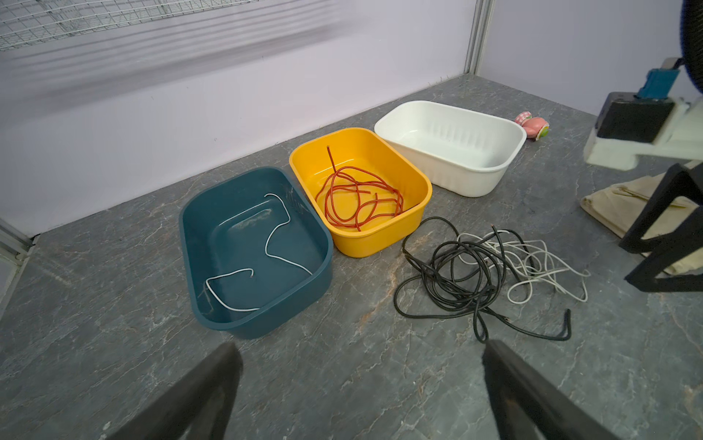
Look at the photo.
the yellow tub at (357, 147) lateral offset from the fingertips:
right by 1 cm
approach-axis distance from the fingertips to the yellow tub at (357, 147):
44 cm
